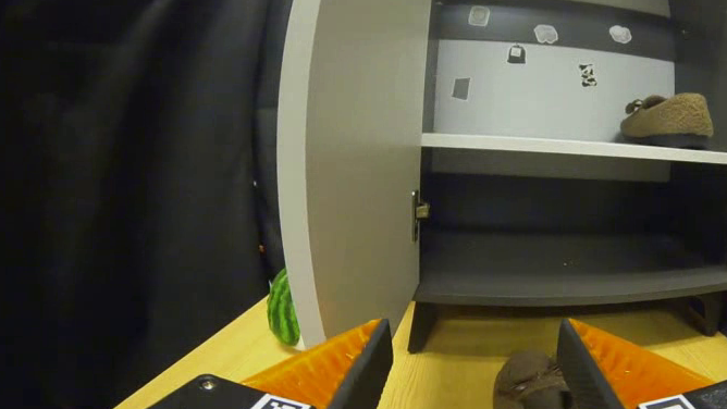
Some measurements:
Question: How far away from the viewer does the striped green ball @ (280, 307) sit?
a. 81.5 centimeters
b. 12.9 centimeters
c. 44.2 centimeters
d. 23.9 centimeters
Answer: c

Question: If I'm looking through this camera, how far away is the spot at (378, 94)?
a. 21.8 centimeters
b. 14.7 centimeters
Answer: a

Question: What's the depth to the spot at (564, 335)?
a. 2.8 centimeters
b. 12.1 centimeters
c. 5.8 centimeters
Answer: b

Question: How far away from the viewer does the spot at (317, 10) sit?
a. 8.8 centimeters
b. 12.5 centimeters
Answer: b

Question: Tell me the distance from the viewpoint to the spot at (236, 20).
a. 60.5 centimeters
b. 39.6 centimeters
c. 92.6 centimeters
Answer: a

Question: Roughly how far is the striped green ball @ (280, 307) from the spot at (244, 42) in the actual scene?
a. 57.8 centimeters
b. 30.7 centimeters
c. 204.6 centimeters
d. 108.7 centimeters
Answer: a

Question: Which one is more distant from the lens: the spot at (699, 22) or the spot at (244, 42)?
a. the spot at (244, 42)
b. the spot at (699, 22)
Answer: a

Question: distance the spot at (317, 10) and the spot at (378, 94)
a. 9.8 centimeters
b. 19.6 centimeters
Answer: a

